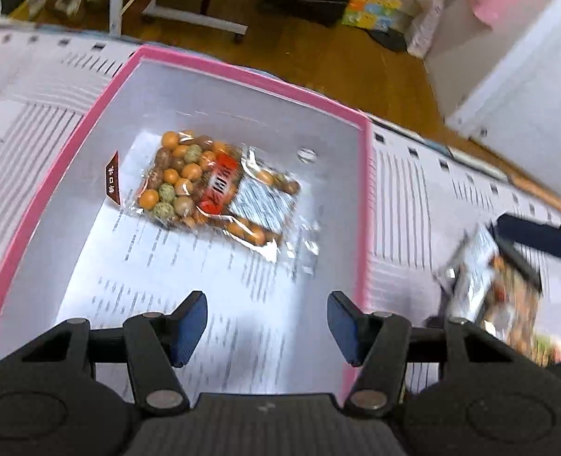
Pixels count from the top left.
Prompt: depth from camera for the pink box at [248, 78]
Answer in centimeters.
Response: 26.2 centimeters

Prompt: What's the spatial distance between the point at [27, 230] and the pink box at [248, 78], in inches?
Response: 7.8 inches

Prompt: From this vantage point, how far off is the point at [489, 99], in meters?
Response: 1.131 meters

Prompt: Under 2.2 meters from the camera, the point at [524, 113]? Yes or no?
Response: Yes

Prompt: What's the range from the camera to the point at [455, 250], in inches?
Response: 15.2 inches

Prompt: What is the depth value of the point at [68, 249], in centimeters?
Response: 22.7 centimeters

